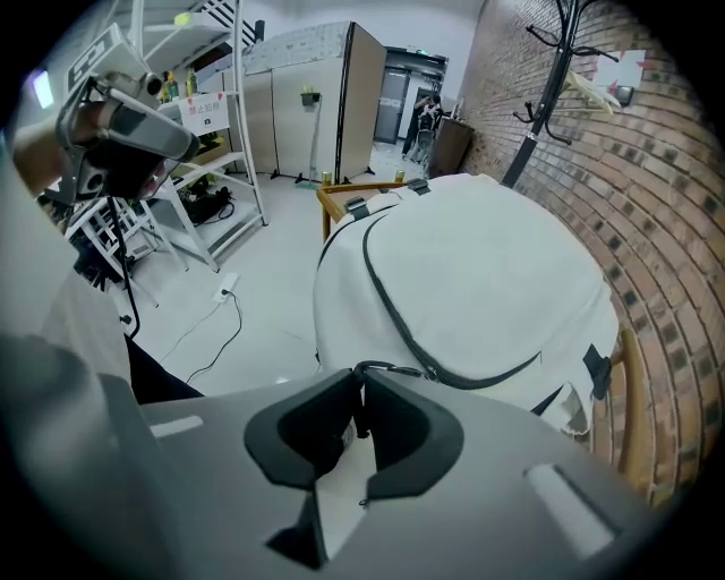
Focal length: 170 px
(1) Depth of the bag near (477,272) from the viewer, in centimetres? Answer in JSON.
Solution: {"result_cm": 14.6}
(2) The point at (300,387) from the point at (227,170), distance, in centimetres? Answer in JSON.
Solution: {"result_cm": 358.8}
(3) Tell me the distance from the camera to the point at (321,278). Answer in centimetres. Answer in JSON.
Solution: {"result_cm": 27.6}
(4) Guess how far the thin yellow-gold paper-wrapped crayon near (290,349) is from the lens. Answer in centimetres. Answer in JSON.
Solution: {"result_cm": null}
